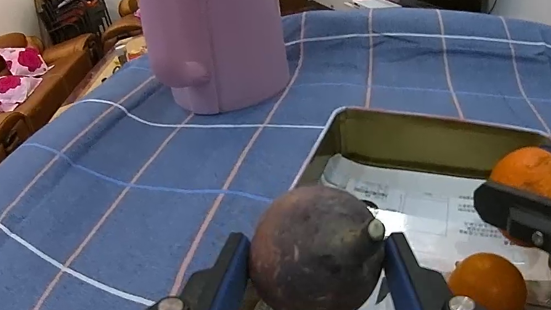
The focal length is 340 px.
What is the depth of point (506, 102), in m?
0.313
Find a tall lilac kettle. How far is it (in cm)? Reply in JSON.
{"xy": [216, 10], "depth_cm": 28.0}
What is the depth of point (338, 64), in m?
0.397
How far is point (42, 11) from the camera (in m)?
2.570
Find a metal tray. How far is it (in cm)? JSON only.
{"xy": [436, 123], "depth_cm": 20.9}
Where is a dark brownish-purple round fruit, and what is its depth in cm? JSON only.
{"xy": [310, 275], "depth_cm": 9.7}
